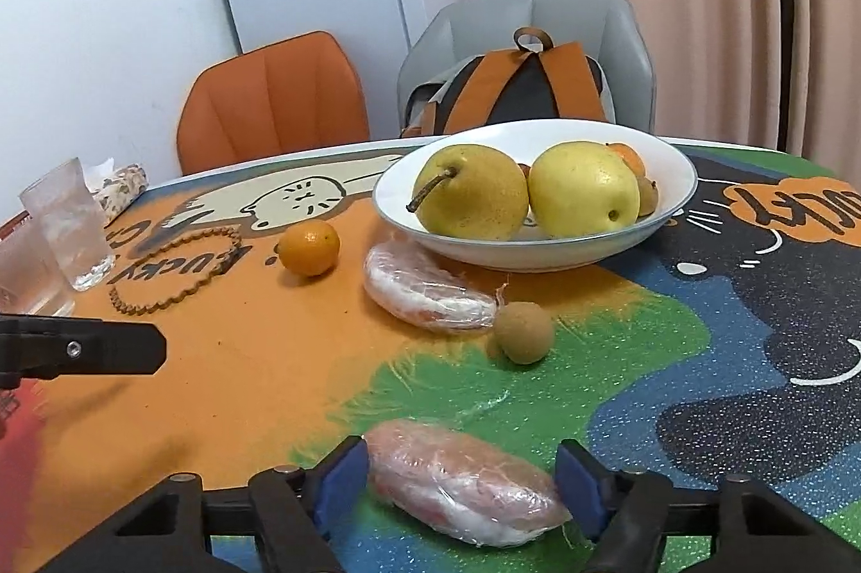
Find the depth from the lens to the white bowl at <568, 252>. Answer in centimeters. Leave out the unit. 22.7
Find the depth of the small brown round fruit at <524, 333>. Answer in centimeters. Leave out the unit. 20.6
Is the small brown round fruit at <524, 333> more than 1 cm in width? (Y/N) Y.
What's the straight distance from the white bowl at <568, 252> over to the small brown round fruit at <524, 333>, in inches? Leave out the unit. 2.0
